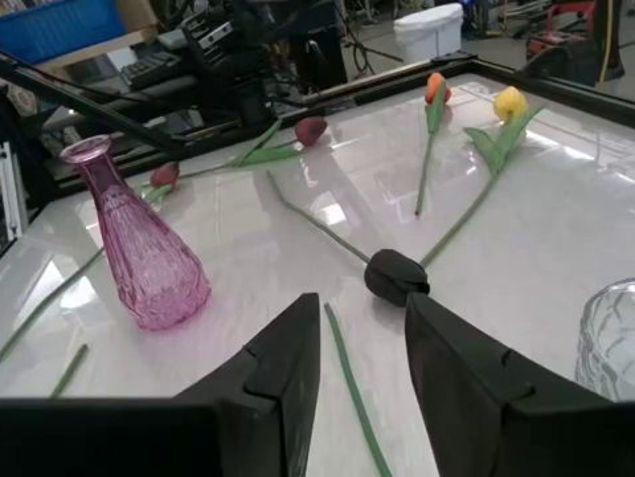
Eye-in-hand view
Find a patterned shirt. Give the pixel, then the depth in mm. Not visible.
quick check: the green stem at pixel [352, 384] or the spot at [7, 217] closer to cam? green stem at pixel [352, 384]
